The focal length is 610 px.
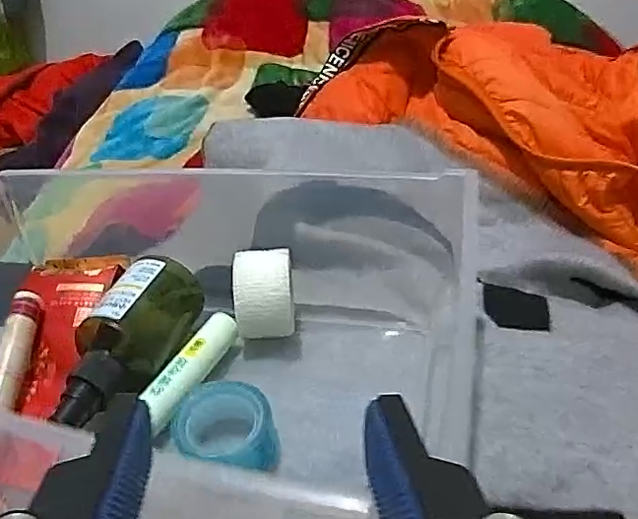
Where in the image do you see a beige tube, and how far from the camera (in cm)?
[14, 349], 26.6 cm

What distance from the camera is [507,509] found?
199 mm

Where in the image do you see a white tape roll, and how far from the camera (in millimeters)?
[265, 280], 265 millimeters

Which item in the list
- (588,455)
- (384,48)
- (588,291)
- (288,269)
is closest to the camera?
(588,455)

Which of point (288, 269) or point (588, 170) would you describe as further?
point (588, 170)

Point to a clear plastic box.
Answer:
(452, 240)

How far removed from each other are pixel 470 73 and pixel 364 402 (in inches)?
12.76

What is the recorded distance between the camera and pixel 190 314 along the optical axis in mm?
274

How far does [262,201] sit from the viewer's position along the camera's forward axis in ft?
0.911

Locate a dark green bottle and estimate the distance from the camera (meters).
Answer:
(147,304), 0.255 meters

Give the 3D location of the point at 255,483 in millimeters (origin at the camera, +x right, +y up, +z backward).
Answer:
(-14, -54, -139)

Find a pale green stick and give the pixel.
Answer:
(191, 363)

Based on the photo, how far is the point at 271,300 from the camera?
0.264 metres

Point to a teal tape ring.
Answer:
(227,422)

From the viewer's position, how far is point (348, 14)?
82.8cm

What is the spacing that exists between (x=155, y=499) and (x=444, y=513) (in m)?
0.102

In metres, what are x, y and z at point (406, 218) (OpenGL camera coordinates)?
(0.038, 0.018, -0.266)

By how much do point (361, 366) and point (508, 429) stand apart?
0.073 meters

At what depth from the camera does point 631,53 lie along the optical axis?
23.70 inches

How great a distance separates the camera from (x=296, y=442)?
23.8cm

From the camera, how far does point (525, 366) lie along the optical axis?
0.253 meters

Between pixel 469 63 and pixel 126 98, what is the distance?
1.595ft

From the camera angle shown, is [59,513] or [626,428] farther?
[626,428]
